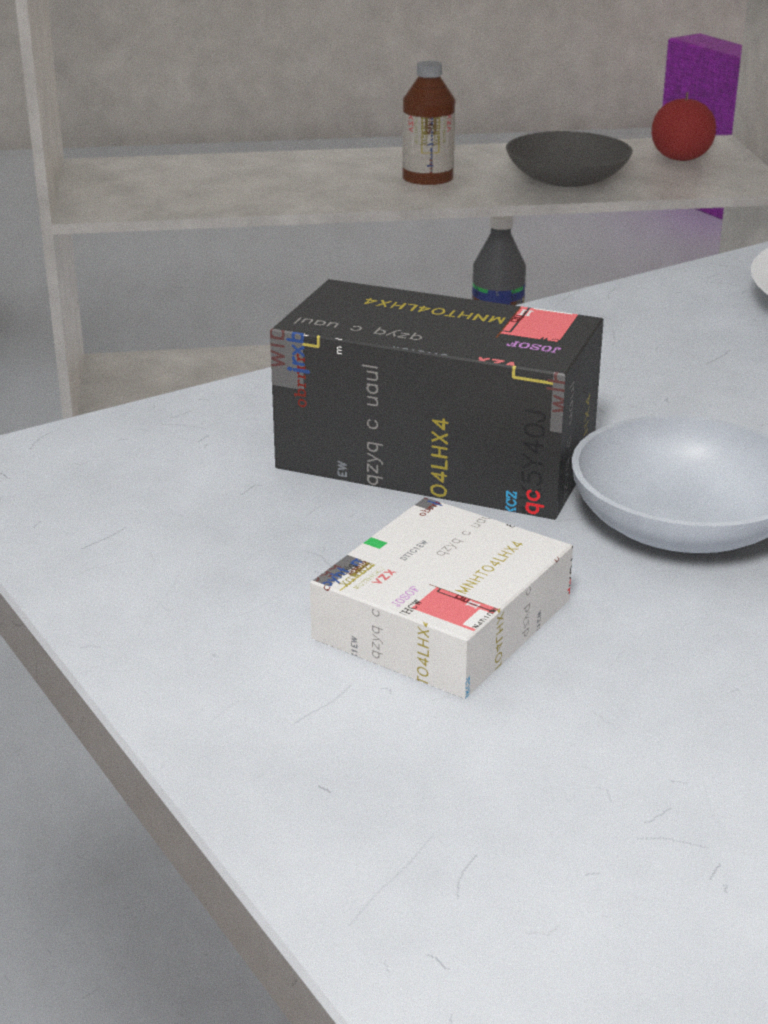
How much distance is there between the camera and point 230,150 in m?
3.927

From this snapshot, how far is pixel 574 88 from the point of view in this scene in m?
4.034

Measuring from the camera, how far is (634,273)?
3.173 m

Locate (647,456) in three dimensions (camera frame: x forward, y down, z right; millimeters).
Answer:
(721, -26, 123)

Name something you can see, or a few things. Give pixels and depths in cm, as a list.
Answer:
- bowl [677, 481]: 71.6 cm

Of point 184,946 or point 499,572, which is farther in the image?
point 184,946

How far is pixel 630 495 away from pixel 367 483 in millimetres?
122

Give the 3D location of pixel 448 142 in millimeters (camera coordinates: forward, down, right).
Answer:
(1873, -448, 78)

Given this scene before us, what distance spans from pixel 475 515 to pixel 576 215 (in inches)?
116.24

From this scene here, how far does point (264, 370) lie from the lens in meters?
0.835

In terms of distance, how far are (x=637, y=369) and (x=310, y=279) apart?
235.8cm

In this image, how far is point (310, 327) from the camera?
702 millimetres

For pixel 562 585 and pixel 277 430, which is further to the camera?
pixel 277 430

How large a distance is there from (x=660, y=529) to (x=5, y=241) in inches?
114.82

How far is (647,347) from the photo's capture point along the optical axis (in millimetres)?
862

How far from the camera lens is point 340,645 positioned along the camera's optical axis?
0.603m

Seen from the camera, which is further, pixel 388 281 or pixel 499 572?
pixel 388 281

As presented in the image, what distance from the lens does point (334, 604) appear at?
595 mm
